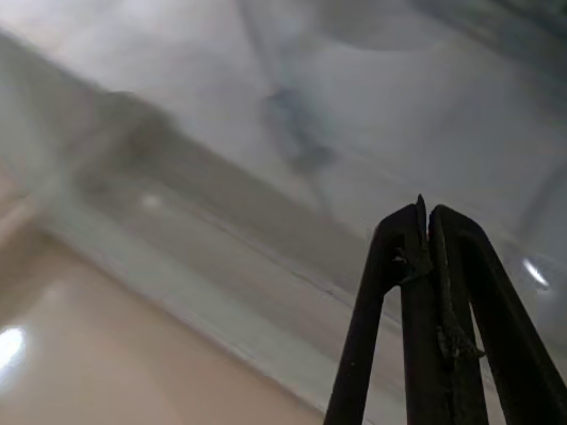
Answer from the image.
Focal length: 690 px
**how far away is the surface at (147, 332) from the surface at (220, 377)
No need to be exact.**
5 centimetres.

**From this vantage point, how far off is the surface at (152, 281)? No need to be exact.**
39 centimetres.

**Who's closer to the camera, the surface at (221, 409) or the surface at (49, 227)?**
The surface at (221, 409).

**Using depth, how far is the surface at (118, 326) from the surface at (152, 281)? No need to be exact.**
3 centimetres.

